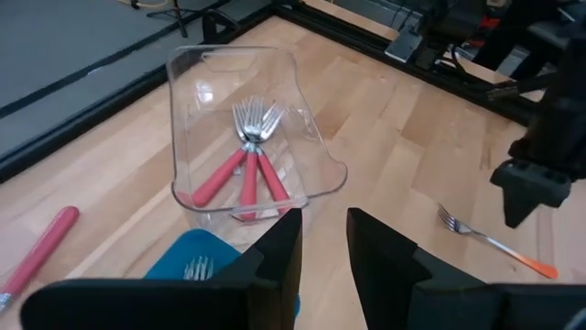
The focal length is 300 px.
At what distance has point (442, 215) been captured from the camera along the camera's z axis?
41.8 cm

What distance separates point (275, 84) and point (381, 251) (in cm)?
45.6

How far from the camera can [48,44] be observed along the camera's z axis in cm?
181.8

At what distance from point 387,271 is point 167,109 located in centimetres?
46.1

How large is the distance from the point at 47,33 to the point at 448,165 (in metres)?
2.469

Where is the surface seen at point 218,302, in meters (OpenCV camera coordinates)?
(-0.009, 0.016, 0.035)

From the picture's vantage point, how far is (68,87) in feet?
5.332

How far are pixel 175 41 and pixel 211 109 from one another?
1.902 m

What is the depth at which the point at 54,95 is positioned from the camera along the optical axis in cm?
157.0

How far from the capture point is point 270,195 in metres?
0.391

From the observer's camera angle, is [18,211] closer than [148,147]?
Yes

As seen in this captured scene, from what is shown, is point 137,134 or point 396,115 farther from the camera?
point 396,115

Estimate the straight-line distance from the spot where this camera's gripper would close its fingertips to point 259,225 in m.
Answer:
0.267

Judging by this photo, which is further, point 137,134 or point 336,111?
point 336,111

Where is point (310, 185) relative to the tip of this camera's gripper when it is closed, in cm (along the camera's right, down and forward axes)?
(1.1, 0.6, 30.6)

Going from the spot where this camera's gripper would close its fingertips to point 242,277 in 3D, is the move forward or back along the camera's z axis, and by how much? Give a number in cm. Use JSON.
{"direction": "back", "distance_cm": 5.1}

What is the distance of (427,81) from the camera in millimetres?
631

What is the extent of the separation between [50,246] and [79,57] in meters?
1.980

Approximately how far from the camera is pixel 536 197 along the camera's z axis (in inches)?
10.41

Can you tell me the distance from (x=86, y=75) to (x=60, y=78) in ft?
0.409

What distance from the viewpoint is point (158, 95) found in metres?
0.472

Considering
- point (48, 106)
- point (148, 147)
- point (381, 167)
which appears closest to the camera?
point (148, 147)

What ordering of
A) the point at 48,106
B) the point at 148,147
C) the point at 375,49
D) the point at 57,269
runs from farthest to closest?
the point at 48,106
the point at 375,49
the point at 148,147
the point at 57,269

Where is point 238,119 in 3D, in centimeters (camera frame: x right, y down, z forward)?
(-8.7, -7.3, 45.4)

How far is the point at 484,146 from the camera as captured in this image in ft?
1.754

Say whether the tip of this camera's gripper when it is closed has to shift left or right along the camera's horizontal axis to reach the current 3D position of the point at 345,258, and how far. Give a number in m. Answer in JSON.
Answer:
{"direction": "right", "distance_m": 0.050}

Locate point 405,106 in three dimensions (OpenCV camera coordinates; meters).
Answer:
(0.210, -0.117, 0.567)
